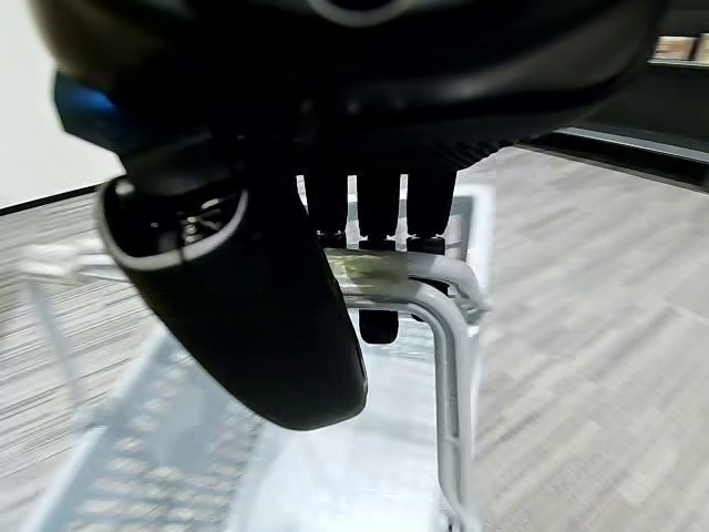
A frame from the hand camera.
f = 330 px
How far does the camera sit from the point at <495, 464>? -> About 59.7 cm from the camera.
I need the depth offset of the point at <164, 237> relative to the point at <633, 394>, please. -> I'd say -64.7 cm.
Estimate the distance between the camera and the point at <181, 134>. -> Estimated at 5.2 cm.
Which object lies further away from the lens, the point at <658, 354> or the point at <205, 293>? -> I think the point at <658, 354>.
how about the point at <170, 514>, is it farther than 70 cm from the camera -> nope
